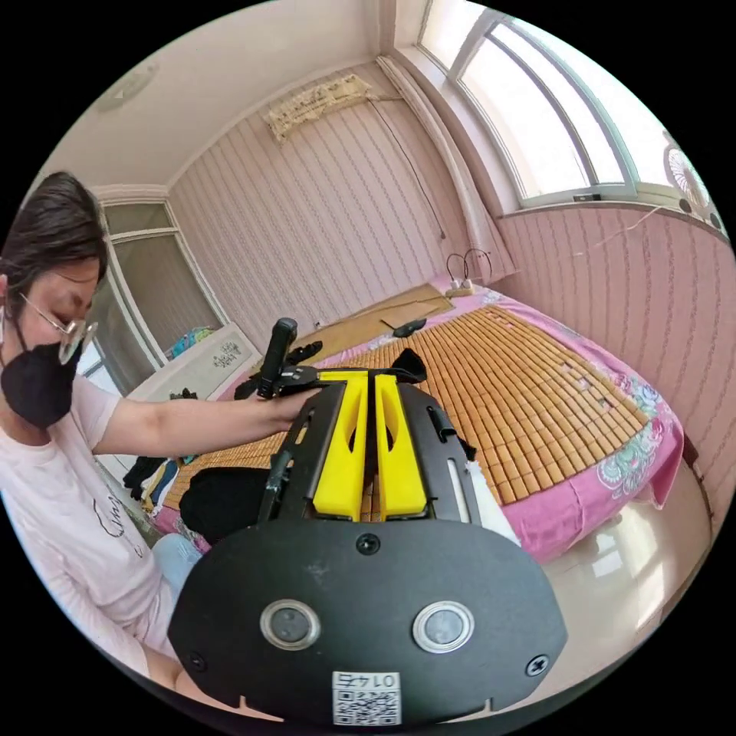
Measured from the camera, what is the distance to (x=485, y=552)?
40 mm

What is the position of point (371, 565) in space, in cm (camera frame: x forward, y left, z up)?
(4.0, 0.0, -4.5)

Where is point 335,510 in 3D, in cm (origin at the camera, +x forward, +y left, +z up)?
(5.8, 1.1, -4.1)

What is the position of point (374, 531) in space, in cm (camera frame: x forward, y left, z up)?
(4.7, -0.1, -4.0)

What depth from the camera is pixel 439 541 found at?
0.144 ft

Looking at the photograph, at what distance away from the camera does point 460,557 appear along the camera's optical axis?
0.040 metres

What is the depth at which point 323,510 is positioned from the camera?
0.192ft

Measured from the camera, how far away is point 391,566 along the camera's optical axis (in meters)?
0.039

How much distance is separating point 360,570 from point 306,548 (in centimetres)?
1.5

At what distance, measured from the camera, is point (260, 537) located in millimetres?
43

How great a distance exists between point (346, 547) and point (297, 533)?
1.3cm

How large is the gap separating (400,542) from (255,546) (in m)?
0.038

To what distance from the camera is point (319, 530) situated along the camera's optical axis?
47 millimetres

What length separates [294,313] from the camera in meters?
1.995

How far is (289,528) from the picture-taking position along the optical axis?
47mm
